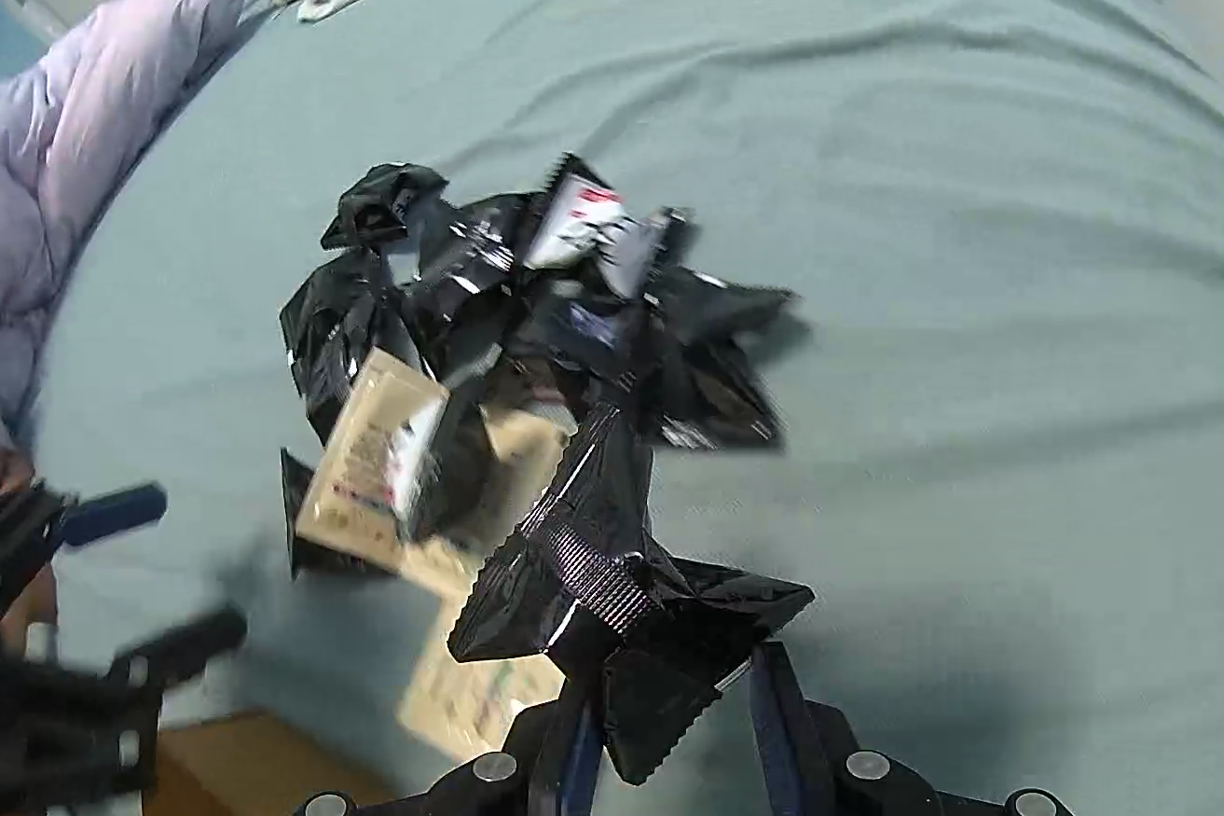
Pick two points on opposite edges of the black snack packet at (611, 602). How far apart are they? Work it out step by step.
Physical size ~ 4.8 cm
Opposite edges: (523, 520), (716, 699)
Size in pixels = sqrt((716 - 523)**2 + (699 - 520)**2) = 263 px
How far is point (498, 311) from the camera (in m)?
0.182
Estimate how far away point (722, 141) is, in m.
0.199
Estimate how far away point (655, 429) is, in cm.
16.6
